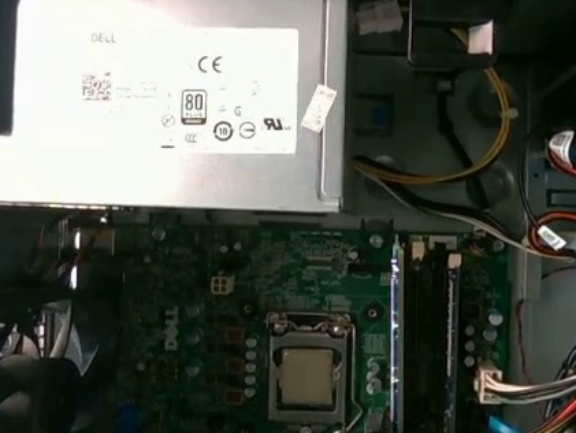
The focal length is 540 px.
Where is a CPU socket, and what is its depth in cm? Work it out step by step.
Location: (309, 344)
Endpoints: (309, 313), (309, 424)
Size in the image = 424 − 313 = 111 px
Physical size ≈ 6.6 cm
Distance from the camera = focal length × physical size ÷ size in the image = 540 × 6.6 ÷ 111 = 32.1 cm
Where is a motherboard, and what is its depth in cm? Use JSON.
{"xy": [255, 363], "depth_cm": 32.4}
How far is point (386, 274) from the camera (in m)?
0.325
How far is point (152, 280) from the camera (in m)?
0.327
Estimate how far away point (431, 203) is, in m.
0.321
